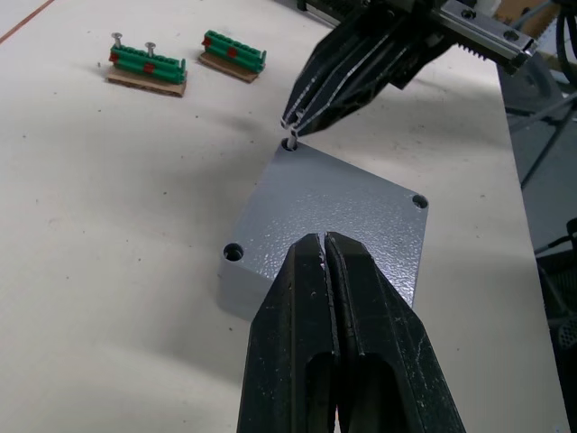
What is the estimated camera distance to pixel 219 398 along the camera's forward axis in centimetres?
15.3

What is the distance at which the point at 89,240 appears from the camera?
0.180 metres

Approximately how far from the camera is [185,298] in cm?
17.3

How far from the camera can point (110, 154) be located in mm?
212

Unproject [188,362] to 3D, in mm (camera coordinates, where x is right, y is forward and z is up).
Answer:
(-45, 158, -66)

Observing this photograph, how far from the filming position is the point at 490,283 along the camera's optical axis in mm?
215

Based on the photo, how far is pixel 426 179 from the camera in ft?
0.827

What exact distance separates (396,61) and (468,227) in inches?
5.17

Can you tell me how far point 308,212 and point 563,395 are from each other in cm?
17.1

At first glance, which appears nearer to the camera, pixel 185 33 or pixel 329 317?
pixel 329 317

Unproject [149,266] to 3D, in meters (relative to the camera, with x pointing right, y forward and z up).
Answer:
(-0.071, 0.179, -0.026)

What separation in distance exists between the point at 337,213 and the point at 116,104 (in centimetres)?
17.6

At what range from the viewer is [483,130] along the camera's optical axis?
0.984ft

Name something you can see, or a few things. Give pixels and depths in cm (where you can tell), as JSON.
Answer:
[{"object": "box", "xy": [329, 225]}, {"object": "table", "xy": [108, 225], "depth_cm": 18.6}]

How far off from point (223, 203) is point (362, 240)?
0.093 metres

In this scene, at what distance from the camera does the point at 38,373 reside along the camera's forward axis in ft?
0.481

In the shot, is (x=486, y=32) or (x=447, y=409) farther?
(x=486, y=32)

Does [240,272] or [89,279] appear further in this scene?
[89,279]
